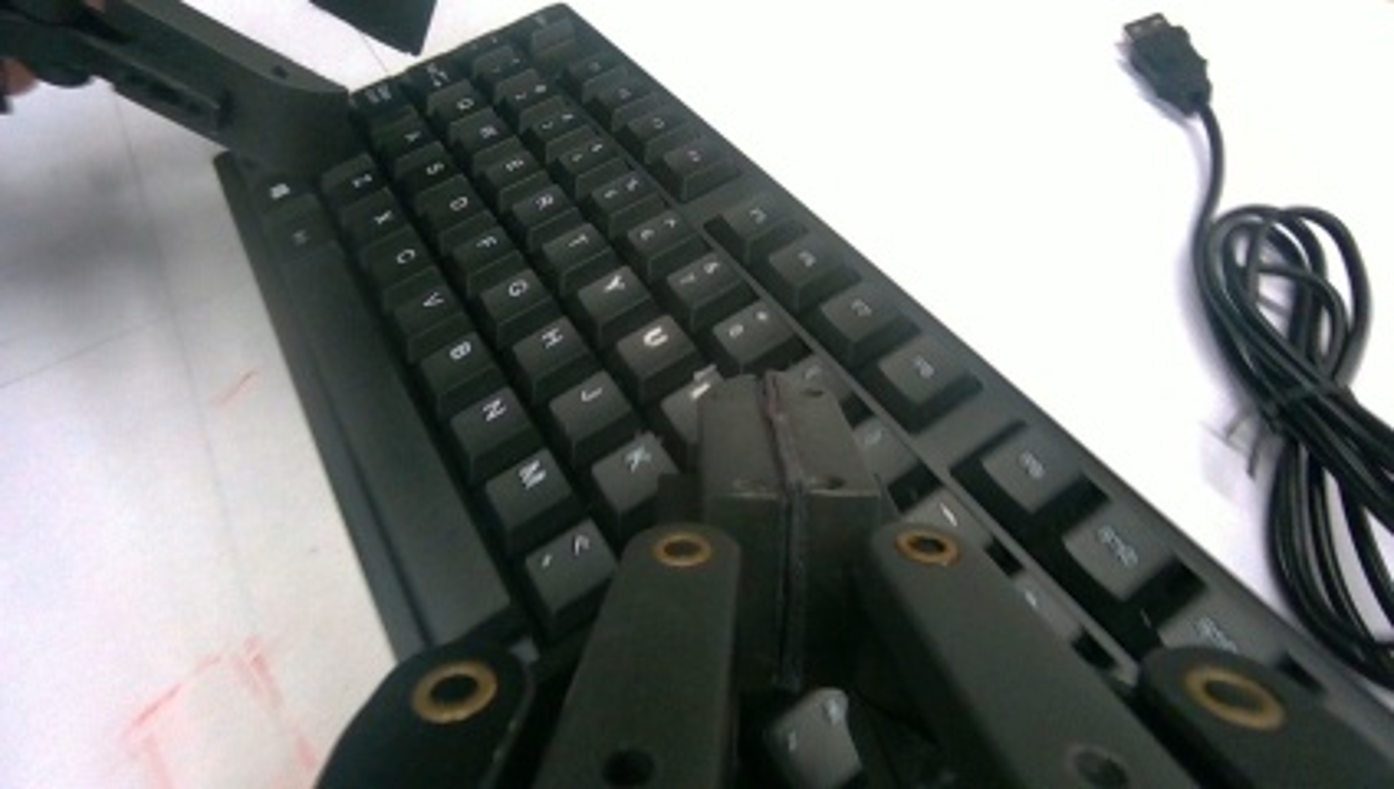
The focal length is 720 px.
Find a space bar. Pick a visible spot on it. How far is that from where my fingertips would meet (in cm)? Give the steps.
Where the fingertips would meet: at (752, 435), depth ≈ 11.2 cm
Space bar: at (452, 583), depth ≈ 13.1 cm
Ahead = object depth − fingertip depth = 13.1 − 11.2 = 1.9 cm
Right of the fingertips ≈ -5.4 cm
Down from the fingertips ≈ 2.9 cm
Total distance = √(ahead² + right² + down²) = √(1.9² + (-5.4)² + 2.9²) = 6.4 cm
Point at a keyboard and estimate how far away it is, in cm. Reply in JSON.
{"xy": [550, 264], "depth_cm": 17.3}
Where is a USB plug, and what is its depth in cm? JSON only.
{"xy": [1165, 57], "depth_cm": 22.2}
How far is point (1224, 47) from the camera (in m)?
0.235
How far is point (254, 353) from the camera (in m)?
0.192
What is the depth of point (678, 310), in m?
0.163
